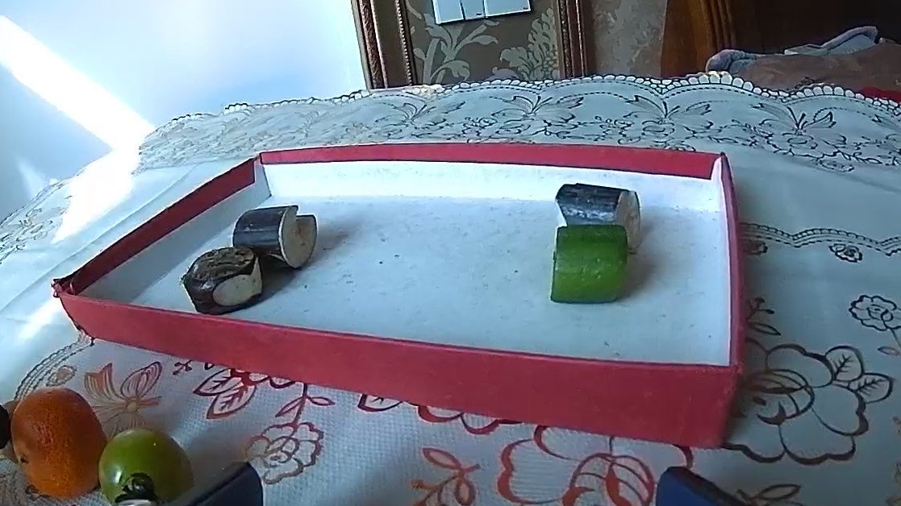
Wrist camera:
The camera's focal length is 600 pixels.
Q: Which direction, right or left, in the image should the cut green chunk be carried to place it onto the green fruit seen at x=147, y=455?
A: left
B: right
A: A
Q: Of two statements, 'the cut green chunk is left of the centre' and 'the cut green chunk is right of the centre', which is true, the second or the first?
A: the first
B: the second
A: B
